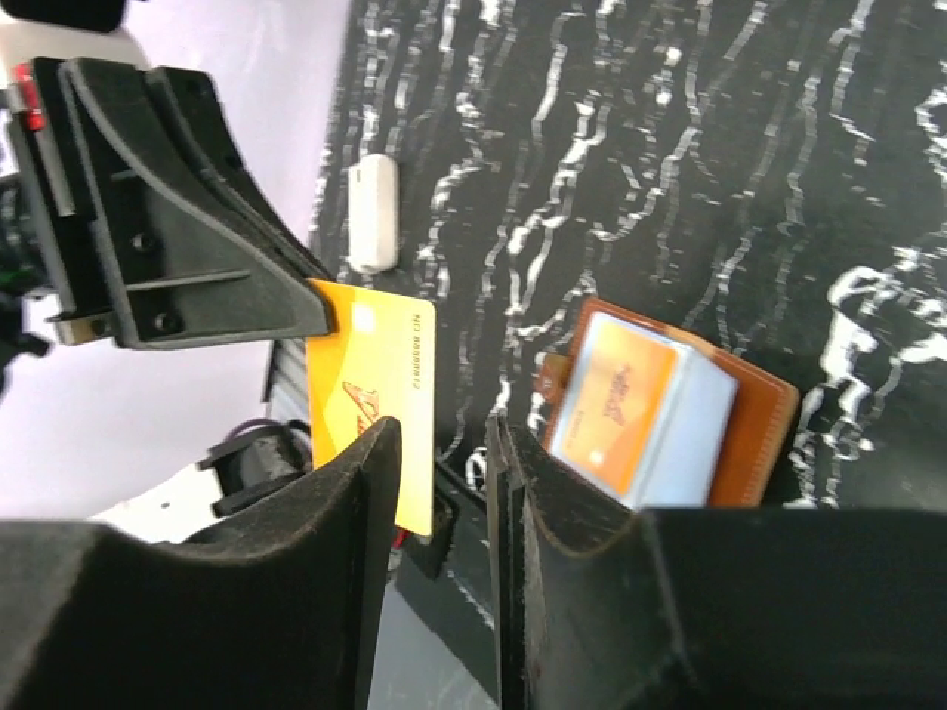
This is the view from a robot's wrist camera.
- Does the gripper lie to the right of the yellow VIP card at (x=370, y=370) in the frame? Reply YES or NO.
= YES.
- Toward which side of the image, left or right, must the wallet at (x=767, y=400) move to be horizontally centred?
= left
